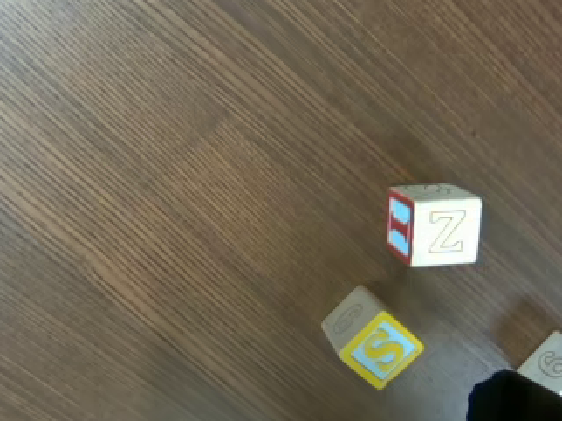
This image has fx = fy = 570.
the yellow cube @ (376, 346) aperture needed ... 4.0 centimetres
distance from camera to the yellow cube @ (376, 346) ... 25.4 centimetres
